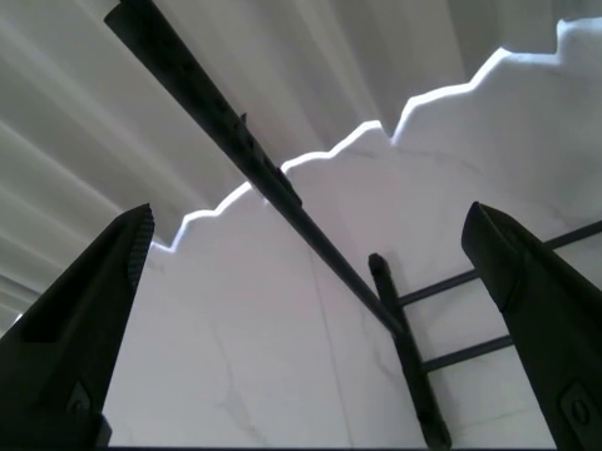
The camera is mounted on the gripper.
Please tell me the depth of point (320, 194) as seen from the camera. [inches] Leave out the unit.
45.1
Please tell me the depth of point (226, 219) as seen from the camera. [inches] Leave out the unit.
50.1
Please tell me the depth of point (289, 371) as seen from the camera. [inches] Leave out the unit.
35.1
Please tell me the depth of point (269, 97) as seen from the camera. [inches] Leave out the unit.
41.7
